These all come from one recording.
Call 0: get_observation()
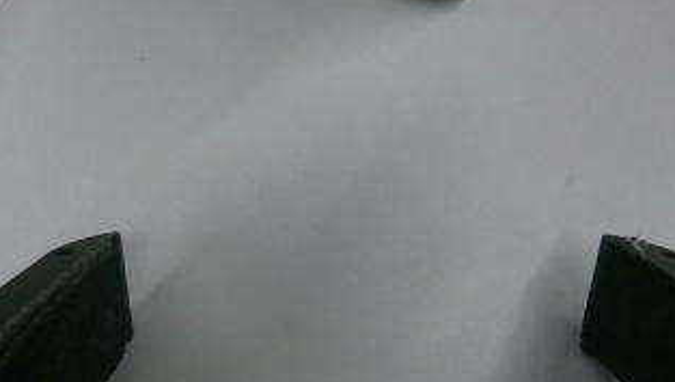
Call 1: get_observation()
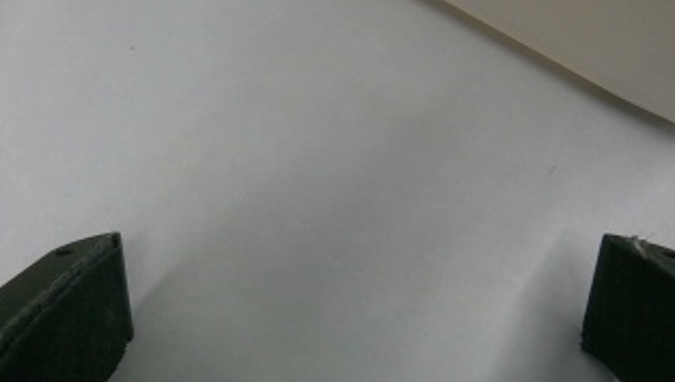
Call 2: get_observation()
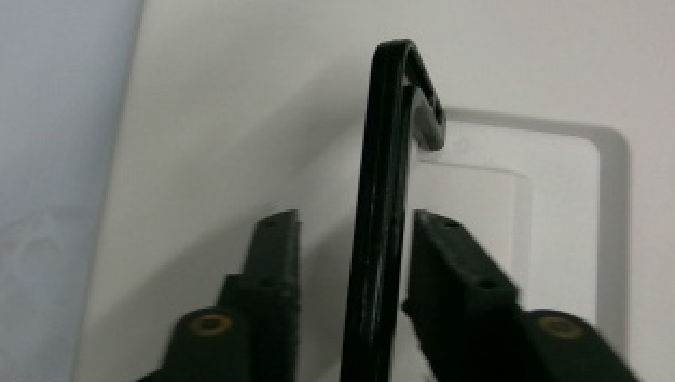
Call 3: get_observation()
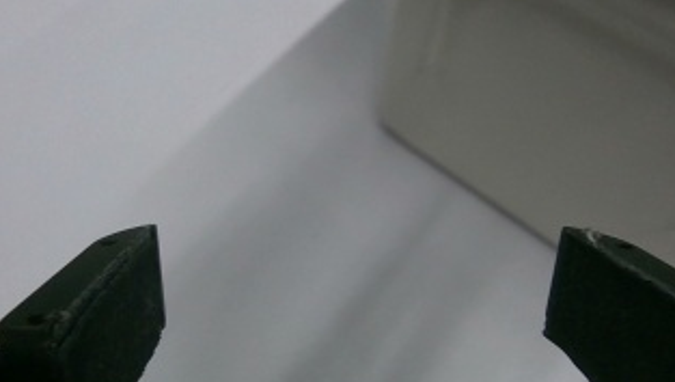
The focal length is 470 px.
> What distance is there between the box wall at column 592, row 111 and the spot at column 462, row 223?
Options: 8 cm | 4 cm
8 cm
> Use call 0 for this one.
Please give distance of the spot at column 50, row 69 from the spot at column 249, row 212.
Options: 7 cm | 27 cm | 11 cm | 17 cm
7 cm
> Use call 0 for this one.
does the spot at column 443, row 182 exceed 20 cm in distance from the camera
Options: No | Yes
No
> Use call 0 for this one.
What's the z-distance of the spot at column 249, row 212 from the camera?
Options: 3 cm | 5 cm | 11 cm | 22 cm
11 cm
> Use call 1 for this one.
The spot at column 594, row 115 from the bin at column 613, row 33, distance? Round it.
2 cm
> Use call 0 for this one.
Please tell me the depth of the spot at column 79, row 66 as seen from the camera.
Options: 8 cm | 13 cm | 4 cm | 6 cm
13 cm
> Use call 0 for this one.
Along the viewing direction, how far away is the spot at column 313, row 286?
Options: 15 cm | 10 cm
10 cm
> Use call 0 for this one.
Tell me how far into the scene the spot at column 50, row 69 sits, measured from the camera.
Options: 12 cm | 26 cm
12 cm
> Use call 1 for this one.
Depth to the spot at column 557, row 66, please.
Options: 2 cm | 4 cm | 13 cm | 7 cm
13 cm
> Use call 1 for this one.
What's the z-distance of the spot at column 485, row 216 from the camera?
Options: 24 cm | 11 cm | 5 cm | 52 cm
11 cm
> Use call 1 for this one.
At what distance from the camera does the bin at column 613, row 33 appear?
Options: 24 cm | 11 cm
11 cm
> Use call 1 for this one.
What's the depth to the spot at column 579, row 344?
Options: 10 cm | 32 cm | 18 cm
10 cm
